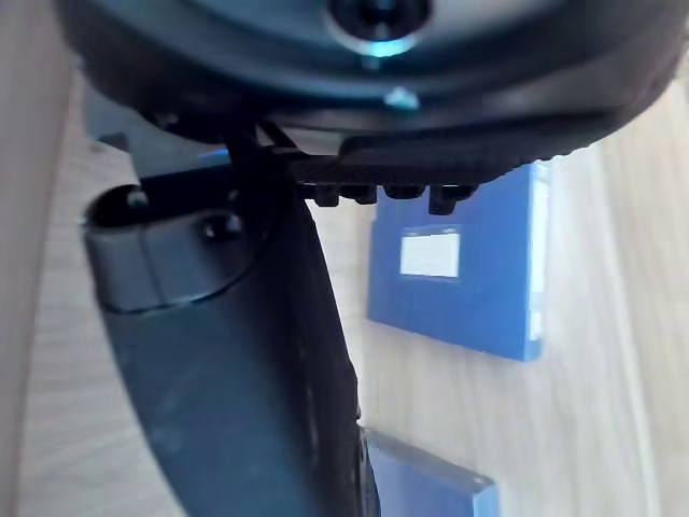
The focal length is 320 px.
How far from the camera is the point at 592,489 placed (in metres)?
0.21

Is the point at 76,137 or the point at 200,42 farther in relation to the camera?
the point at 76,137

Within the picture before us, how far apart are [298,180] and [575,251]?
22.7 cm

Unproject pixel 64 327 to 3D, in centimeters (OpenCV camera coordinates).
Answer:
(-27.0, 6.0, 30.3)

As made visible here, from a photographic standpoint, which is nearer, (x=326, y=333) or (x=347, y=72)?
(x=347, y=72)

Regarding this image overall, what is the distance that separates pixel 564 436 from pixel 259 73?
28.2 centimetres

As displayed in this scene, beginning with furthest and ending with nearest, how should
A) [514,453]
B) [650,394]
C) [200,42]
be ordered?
1. [514,453]
2. [650,394]
3. [200,42]

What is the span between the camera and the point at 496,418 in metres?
0.27

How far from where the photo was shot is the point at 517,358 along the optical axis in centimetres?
24.7

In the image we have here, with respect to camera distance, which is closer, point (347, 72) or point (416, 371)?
point (347, 72)

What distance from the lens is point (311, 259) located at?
0.207ft

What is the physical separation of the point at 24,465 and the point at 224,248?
40.8 cm

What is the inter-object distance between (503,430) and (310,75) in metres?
0.30

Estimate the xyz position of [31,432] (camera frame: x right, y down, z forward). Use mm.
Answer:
(-288, 152, 285)

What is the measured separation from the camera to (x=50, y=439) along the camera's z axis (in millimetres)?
293

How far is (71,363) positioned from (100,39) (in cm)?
37.3

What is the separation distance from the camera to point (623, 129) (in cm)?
20.6

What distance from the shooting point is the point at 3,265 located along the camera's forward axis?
270 mm

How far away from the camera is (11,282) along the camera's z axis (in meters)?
0.27

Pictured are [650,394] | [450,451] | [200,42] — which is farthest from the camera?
[450,451]

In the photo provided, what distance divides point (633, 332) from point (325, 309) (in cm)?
22.4

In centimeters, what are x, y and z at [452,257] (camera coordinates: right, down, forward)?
(9.3, -0.5, 29.7)

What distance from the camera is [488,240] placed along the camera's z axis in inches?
10.56
